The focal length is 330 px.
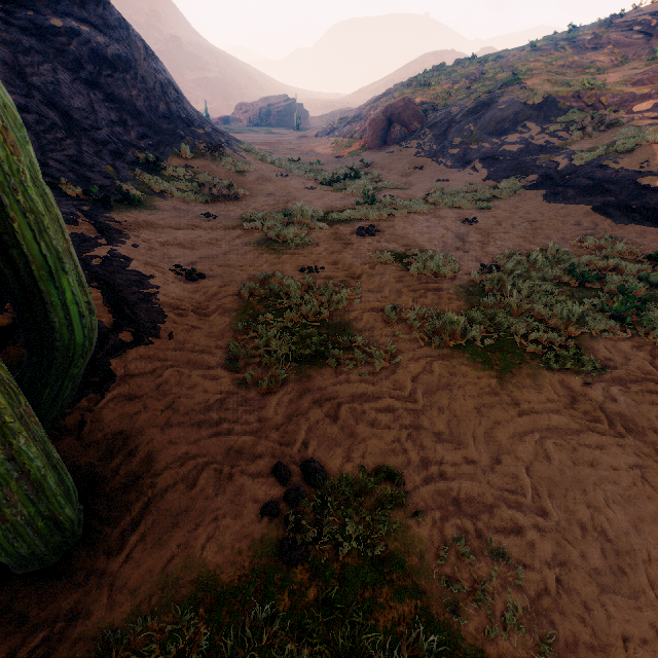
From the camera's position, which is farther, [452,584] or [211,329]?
[211,329]

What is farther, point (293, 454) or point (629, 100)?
point (629, 100)

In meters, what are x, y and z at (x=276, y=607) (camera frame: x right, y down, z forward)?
(-0.33, 1.72, 2.03)

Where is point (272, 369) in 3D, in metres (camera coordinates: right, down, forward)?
(-0.66, 0.48, 3.85)

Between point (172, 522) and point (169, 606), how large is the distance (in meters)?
0.53

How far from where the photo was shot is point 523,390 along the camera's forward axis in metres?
3.73

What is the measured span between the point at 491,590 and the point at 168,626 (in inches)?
77.4

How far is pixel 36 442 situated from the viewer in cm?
150

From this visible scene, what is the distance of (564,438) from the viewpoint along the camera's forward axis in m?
3.20

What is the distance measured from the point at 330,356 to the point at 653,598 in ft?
10.6

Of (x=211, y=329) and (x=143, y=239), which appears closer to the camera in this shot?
(x=211, y=329)

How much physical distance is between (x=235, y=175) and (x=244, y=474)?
512 inches

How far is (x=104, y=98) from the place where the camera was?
1181cm

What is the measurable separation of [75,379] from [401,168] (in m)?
17.8

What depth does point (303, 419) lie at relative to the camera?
3299 millimetres

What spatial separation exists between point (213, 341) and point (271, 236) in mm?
4402

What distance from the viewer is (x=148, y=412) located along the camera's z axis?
3168 mm

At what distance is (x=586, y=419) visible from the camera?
340 centimetres

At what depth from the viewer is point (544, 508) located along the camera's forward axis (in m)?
2.61

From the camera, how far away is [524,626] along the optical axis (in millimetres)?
1965

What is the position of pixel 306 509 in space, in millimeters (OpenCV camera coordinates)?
(-171, 1394, 2541)

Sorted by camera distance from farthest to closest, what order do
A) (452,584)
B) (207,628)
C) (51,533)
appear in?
(452,584) → (207,628) → (51,533)

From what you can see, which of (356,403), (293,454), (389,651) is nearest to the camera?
(389,651)
